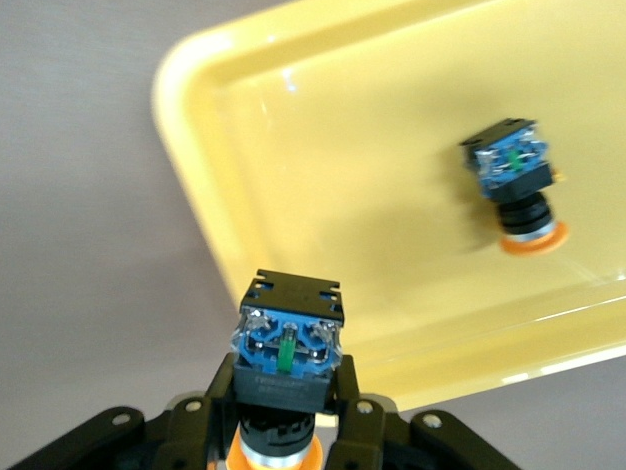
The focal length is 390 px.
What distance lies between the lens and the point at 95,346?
281 mm

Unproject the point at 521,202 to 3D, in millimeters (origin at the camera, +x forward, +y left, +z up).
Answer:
(218, -119, 18)

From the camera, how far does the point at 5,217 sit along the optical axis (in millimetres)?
241

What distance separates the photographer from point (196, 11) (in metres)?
0.202

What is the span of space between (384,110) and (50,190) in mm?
207

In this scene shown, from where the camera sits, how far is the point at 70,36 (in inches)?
8.04

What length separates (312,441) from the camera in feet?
0.478

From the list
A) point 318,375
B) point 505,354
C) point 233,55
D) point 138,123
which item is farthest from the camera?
point 505,354

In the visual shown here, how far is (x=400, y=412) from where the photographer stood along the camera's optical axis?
310 millimetres

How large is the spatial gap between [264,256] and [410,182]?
0.341ft

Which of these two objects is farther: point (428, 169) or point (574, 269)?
point (574, 269)

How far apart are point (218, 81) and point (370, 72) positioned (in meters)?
0.083

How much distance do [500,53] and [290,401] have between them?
0.211m

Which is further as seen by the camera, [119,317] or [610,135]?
[119,317]

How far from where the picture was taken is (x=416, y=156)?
23.4 centimetres

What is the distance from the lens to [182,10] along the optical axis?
20.1 cm

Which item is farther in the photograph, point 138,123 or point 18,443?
point 18,443

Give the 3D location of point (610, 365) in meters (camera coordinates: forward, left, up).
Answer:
(0.304, -0.238, -0.105)

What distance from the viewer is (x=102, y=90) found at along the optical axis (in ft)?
0.705

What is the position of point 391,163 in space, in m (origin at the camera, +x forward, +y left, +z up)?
(0.235, -0.048, 0.043)

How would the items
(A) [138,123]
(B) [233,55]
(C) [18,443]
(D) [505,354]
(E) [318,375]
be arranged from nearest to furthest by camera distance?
(E) [318,375] → (B) [233,55] → (A) [138,123] → (D) [505,354] → (C) [18,443]

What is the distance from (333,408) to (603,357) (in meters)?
0.236

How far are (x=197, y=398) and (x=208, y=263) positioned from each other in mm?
144
